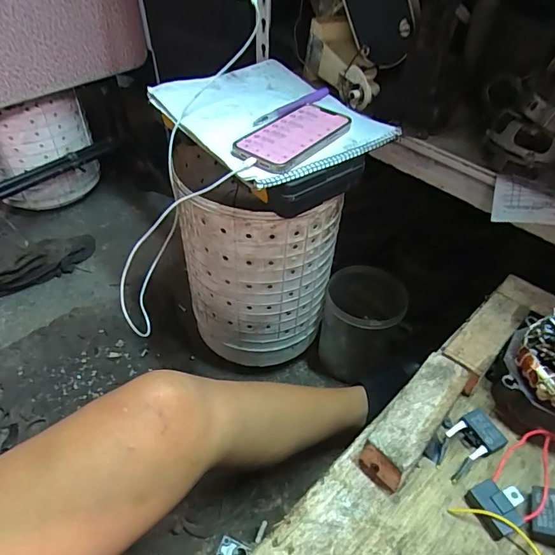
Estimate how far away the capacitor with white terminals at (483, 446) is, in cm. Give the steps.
Edges: (436, 464), (491, 420)
True size across the line of sight ≈ 6.2 cm
Apparent size = √((491 − 436)² + (464 − 420)²) = 70 px
Focal length ≈ 430 px
Depth = focal length × true size ÷ apparent size = 430 × 6.2 ÷ 70 = 38.1 cm
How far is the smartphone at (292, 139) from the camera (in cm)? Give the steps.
Edges: (255, 165), (345, 115)
True size across the line of sight ≈ 13.2 cm
Apparent size = √((345 − 255)² + (165 − 115)²) = 103 px
Depth = focal length × true size ÷ apparent size = 430 × 13.2 ÷ 103 = 55.1 cm
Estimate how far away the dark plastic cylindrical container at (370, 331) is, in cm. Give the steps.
Edges: (356, 265), (356, 382)
True size across the line of sight ≈ 21.6 cm
Apparent size = 382 − 265 = 117 px
Depth = focal length × true size ÷ apparent size = 430 × 21.6 ÷ 117 = 79.4 cm
